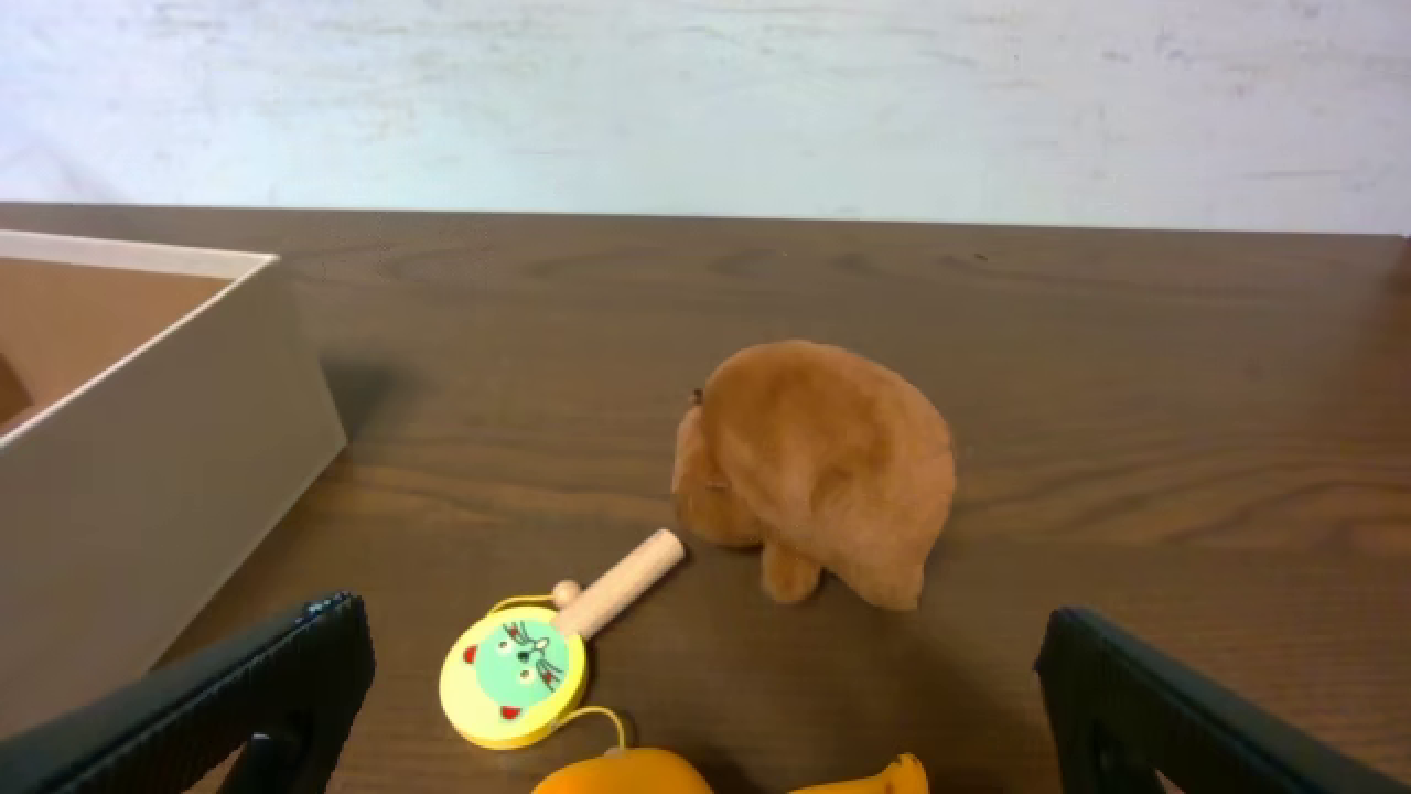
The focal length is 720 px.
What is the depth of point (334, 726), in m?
0.089
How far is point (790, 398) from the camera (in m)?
0.252
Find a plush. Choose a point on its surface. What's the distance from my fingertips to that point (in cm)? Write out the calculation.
Where the fingertips would meet: at (697, 657), depth ≈ 9.5 cm
Plush: at (816, 464), depth ≈ 24.5 cm
Ahead = object depth - fingertip depth = 24.5 - 9.5 = 15.0 cm
Right of the fingertips ≈ 4.1 cm
Down from the fingertips ≈ -1.1 cm
Straight-line distance = √(ahead² + right² + down²) = √(15.0² + 4.1² + (-1.1)²) = 15.6 cm
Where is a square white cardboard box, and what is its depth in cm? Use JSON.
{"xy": [173, 431], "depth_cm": 25.1}
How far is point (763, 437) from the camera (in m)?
0.253
